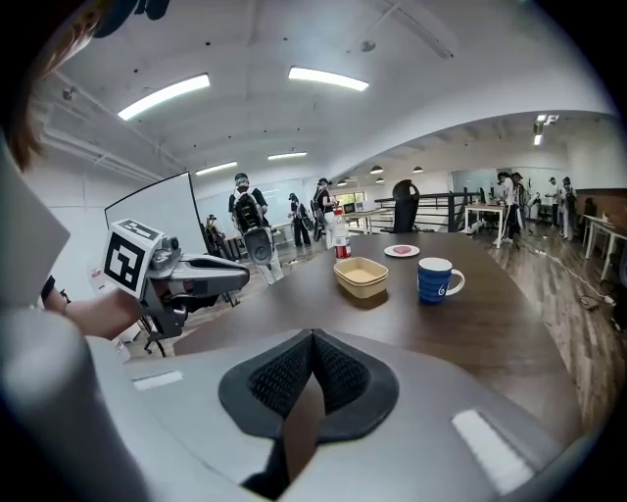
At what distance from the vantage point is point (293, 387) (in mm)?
79

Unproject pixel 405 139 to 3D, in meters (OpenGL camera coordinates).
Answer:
(1.878, 2.317, -2.321)

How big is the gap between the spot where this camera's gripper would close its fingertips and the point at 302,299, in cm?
34.6

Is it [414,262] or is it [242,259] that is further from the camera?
[242,259]

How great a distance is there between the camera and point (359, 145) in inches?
137.06

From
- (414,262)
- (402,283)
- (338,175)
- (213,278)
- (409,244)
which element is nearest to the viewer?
(213,278)

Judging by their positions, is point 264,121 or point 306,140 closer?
point 264,121

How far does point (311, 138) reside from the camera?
4.317 m

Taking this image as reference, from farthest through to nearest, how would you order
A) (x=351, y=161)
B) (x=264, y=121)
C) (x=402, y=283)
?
(x=351, y=161) → (x=264, y=121) → (x=402, y=283)

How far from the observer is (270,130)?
3538 millimetres

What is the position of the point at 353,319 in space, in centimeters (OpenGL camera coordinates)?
(9.1, -15.3, -31.8)

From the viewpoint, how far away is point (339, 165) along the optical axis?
180.03 inches

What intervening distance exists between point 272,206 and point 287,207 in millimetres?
497

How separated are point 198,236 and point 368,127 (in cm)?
421.3

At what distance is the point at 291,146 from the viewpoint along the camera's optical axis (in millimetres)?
4251

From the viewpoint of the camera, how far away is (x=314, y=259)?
0.777 metres

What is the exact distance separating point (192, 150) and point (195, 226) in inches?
157.78

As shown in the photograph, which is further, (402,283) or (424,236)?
(424,236)

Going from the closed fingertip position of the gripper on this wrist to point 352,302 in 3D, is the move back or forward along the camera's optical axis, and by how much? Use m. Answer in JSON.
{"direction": "forward", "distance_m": 0.271}

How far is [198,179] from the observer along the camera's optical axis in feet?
12.103

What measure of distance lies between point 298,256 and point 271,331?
3353mm

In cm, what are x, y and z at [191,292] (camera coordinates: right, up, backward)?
(-15.5, -5.1, -15.4)

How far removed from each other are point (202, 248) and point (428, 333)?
182.6 centimetres

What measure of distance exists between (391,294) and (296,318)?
0.855 feet

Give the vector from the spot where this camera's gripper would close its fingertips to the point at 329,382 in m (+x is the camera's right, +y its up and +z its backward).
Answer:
(0.018, -0.036, 0.025)

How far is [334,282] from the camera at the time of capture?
50.0 cm

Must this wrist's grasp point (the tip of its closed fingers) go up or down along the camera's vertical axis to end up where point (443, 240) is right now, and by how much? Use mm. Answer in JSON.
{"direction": "up", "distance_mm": 115}
